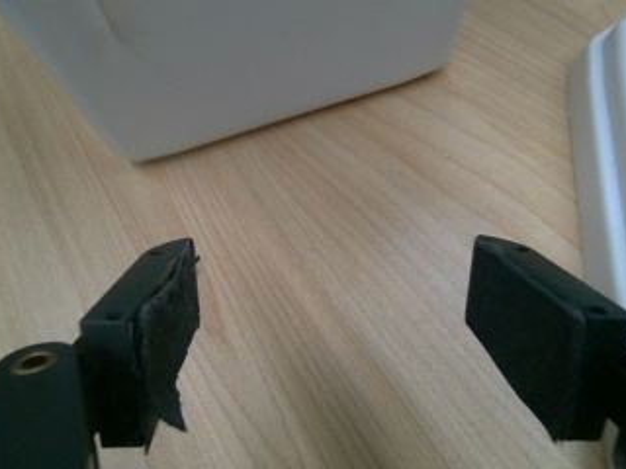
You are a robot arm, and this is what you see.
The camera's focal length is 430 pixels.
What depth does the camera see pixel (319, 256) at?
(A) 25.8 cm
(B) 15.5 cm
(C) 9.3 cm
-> (B)
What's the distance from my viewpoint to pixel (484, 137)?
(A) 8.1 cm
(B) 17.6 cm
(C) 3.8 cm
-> (B)
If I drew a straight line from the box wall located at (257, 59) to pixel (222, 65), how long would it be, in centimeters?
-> 1.3 cm
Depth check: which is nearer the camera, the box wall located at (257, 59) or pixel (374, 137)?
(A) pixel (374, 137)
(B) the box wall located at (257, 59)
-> (B)
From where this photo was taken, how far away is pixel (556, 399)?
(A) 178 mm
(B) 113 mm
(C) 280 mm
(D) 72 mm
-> (D)
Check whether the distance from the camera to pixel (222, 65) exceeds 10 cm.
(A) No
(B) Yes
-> (B)
